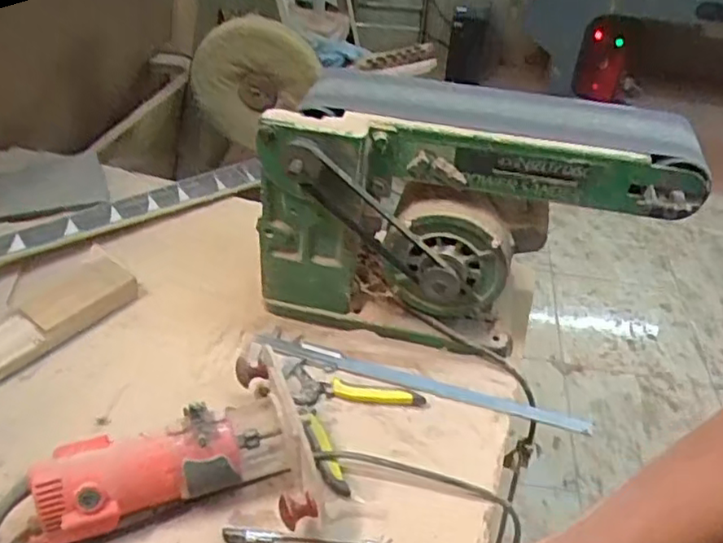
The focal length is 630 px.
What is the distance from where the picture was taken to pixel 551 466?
143.4 centimetres

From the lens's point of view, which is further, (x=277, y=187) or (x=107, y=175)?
(x=107, y=175)

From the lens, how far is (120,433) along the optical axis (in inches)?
25.33

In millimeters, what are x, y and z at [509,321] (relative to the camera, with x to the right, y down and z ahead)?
(180, 60, 766)

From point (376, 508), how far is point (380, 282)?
24.8 centimetres

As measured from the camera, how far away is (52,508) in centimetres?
51.3

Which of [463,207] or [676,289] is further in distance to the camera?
[676,289]

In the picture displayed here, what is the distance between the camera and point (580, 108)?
2.104 feet

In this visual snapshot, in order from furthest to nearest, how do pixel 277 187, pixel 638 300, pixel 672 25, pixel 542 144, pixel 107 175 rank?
pixel 672 25, pixel 638 300, pixel 107 175, pixel 277 187, pixel 542 144

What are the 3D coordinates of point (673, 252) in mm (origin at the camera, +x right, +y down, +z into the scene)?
(1033, -62, 2081)

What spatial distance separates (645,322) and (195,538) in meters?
1.574

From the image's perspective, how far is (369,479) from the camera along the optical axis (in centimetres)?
61.0

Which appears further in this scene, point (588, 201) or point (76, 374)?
point (76, 374)

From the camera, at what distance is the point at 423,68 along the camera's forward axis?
1489 mm

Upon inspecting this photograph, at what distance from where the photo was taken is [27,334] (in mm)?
694

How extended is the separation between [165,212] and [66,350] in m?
0.250

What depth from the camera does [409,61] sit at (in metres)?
1.511

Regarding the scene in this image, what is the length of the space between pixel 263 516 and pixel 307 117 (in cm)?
37.9

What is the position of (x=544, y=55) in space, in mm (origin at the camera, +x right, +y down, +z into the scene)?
(769, -907, 2652)

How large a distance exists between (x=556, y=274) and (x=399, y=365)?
1.344 m

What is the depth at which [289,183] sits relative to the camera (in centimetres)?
64.4

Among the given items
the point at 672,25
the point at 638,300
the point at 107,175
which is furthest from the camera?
the point at 672,25

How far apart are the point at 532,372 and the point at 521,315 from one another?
2.984 ft
